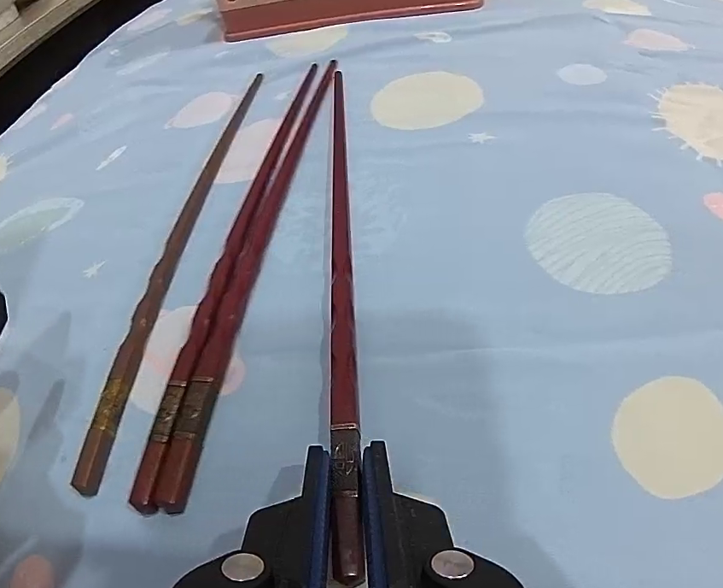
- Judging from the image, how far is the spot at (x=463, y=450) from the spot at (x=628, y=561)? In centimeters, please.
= 5.0
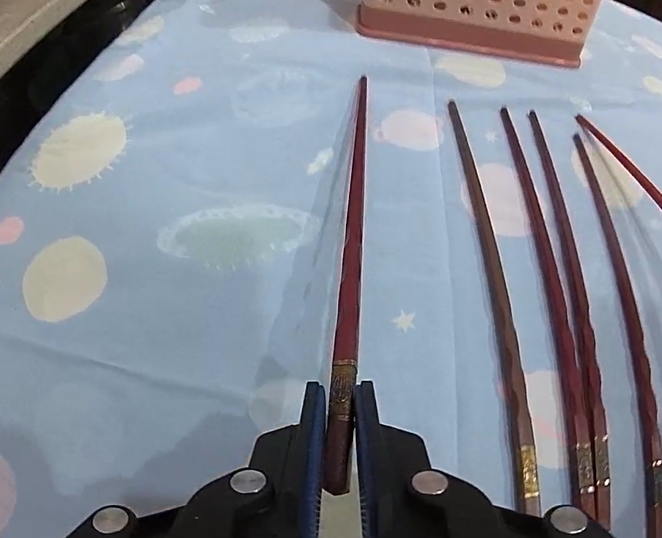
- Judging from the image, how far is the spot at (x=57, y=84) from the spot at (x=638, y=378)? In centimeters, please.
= 70.7
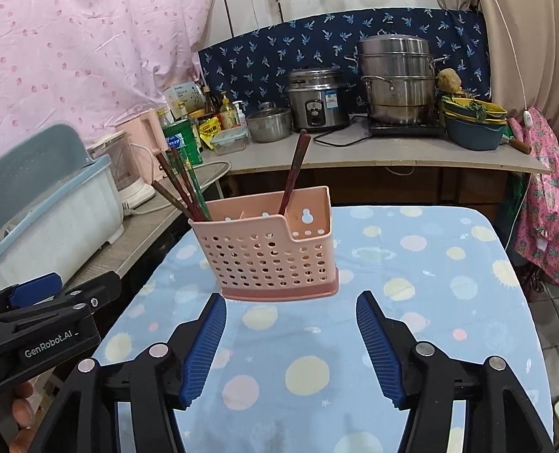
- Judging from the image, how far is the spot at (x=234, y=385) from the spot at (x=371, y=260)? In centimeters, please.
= 27.9
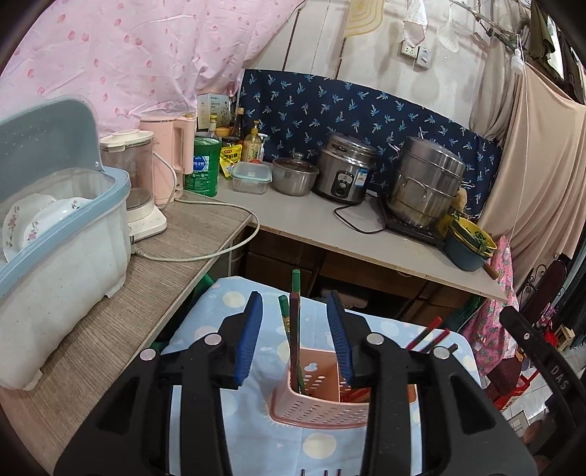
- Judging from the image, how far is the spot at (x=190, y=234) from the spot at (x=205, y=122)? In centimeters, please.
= 64.1
